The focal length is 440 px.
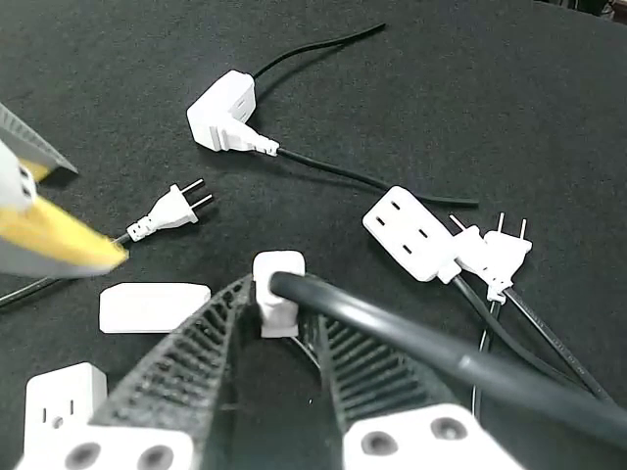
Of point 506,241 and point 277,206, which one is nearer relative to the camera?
point 506,241

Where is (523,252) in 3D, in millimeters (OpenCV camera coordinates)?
(118, 13, 244)

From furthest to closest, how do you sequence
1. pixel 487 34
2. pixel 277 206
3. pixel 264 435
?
pixel 487 34 → pixel 277 206 → pixel 264 435

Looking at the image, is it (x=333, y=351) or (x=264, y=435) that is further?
(x=264, y=435)

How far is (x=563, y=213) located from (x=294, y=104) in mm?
188

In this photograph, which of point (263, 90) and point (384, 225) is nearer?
point (384, 225)

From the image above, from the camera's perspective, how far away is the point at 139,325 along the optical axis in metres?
0.216

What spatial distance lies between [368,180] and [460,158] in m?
0.064

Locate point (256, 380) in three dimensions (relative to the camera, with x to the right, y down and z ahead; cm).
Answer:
(-2.6, 7.6, 22.2)

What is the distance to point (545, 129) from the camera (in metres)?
0.301

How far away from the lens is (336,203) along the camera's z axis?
0.274 m

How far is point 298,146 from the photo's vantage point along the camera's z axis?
0.976 feet

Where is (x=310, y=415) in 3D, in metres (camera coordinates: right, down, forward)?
(0.001, 0.089, 0.213)

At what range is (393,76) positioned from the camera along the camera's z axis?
0.329 metres

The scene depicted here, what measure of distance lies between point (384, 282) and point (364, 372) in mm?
154

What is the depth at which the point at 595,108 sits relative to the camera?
0.310m

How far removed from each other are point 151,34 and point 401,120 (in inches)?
8.34

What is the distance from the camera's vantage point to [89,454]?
0.075m

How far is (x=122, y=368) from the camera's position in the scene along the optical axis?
0.744ft

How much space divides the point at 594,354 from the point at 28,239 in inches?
10.09

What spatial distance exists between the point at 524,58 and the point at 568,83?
0.037 m

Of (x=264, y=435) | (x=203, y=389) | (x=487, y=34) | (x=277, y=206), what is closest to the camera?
(x=203, y=389)

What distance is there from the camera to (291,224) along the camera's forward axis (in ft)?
0.875
